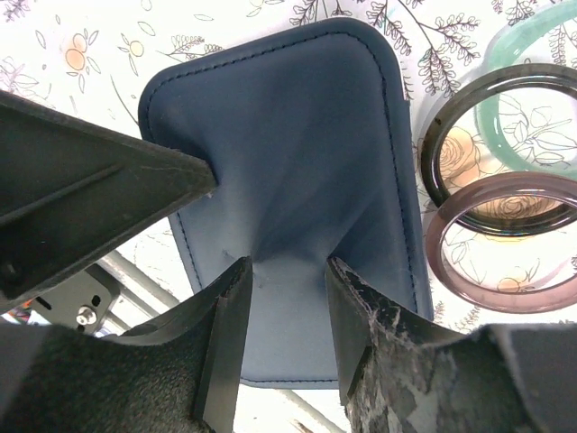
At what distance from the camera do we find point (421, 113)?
6.55 inches

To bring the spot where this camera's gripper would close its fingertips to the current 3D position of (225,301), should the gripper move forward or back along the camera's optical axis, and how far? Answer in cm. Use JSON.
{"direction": "back", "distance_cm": 5.4}

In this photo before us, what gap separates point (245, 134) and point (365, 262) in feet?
0.228

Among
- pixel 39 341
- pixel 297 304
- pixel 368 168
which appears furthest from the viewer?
pixel 297 304

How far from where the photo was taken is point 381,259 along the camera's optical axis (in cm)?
14.0

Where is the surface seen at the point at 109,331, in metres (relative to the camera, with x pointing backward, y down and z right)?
(-0.273, 0.086, -0.142)

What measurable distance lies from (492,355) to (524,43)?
6.44 inches

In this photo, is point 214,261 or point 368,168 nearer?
point 368,168

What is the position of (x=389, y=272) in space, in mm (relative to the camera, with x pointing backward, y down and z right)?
(-141, 21, 39)

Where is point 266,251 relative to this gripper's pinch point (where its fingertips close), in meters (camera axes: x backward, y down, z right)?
(-0.004, -0.005, -0.010)

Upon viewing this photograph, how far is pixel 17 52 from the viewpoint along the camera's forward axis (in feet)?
0.689

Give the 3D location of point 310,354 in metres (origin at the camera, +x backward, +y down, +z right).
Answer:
(-0.170, 0.065, 0.009)

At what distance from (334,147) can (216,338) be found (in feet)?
0.263

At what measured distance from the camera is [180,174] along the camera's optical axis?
13.3 cm

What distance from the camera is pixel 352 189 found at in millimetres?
134

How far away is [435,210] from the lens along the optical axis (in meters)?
0.178

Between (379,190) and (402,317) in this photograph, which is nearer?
(402,317)

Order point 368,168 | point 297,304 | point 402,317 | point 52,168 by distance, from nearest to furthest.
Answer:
point 402,317
point 52,168
point 368,168
point 297,304

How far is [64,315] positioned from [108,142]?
0.690 feet

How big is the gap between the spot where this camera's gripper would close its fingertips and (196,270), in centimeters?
4.9

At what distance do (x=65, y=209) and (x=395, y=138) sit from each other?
0.112 metres

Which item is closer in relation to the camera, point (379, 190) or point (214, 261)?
point (379, 190)

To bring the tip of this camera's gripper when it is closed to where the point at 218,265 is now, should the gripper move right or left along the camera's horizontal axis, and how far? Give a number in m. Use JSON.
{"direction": "left", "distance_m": 0.033}

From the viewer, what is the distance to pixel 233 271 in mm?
124

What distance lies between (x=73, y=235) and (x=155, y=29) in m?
0.127

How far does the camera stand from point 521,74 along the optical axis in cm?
15.0

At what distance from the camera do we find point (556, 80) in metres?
0.149
